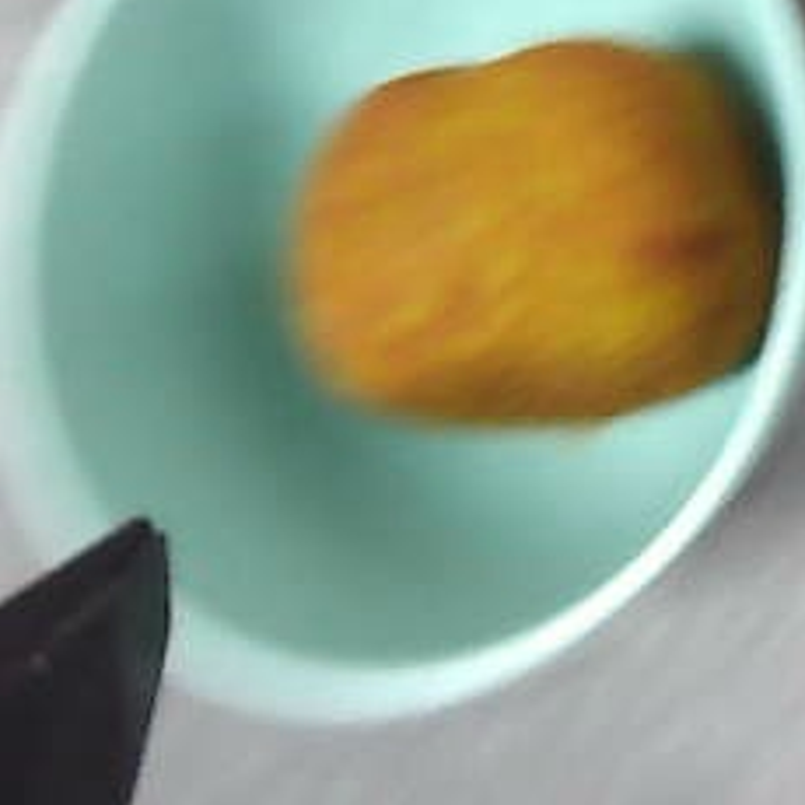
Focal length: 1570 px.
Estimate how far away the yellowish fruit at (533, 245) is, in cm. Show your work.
Physical size ~ 5.2 cm
Edge pixels: (533, 47), (533, 425)
Size in pixels = 425 - 47 = 378 px
Depth = focal length * physical size / size in pixels = 1570 * 5.2 / 378 = 21.6 cm
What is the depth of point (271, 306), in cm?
25.1
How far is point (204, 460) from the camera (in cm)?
23.0
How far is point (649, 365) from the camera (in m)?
0.208
